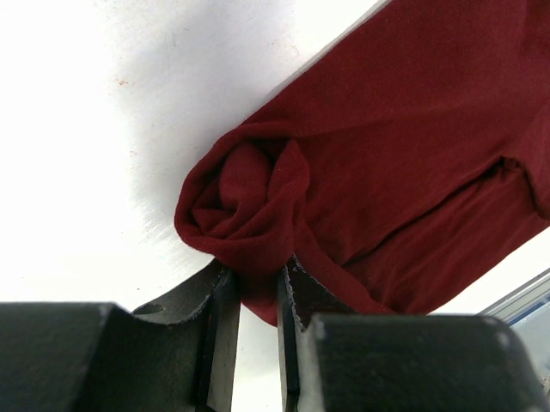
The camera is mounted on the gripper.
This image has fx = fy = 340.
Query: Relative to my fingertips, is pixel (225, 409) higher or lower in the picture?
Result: lower
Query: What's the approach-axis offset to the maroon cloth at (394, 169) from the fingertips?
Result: around 4.2 cm
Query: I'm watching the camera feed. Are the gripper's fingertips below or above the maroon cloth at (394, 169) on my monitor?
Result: below
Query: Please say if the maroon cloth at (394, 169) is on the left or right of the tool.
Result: right
